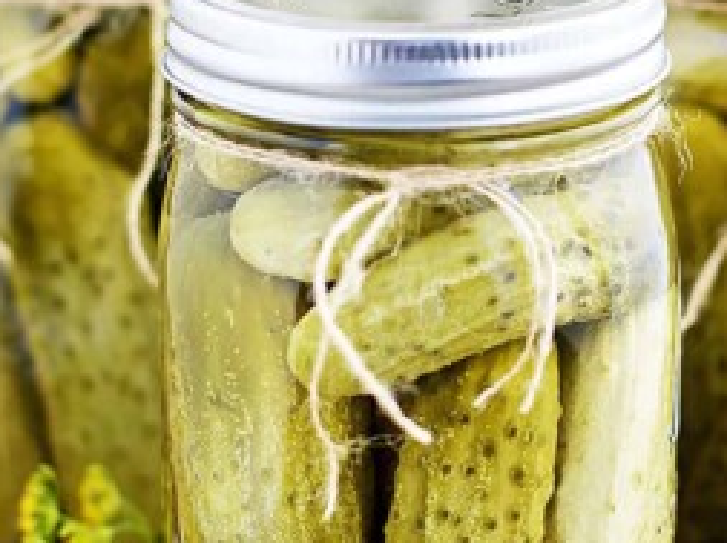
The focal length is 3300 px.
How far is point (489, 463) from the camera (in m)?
0.596
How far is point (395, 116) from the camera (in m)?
0.580
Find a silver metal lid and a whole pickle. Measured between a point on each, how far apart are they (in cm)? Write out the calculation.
Silver metal lid: at (418, 27), depth ~ 58.2 cm
Whole pickle: at (265, 538), depth ~ 60.8 cm
Difference across the image ~ 9.7 cm
Depth difference = 60.8 - 58.2 = 2.6 cm
Distance = sqrt(difference across the image**2 + depth difference**2) = sqrt(9.7**2 + 2.6**2) = 10.0 cm
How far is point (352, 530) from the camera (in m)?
0.604
